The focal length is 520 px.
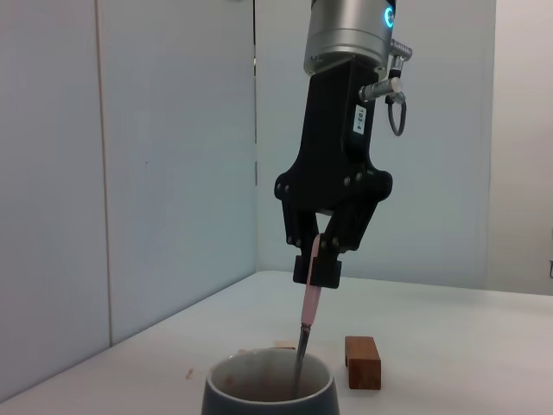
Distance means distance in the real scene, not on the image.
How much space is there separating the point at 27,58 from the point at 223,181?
0.397 metres

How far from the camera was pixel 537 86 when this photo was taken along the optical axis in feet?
6.349

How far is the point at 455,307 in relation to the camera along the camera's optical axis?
74.5cm

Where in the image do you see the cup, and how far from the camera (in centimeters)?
(270, 391), 36.0 centimeters

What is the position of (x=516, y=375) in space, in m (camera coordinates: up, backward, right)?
(-0.164, -0.524, 0.242)

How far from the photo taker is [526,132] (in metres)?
1.955

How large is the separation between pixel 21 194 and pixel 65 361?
18.5 cm

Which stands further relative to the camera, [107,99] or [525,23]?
[525,23]

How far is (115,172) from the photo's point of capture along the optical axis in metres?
0.616

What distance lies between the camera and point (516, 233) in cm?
200.0

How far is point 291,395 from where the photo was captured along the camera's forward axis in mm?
355

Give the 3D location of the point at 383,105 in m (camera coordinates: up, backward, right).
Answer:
(0.177, -0.890, 0.190)

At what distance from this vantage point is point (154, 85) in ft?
2.223

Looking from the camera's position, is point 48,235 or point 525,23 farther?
point 525,23

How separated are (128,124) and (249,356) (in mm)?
374

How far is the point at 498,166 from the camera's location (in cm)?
198.8

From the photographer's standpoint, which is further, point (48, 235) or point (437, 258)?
point (437, 258)

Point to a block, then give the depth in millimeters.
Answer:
[363, 362], 492 millimeters

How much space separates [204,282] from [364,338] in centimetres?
33.2
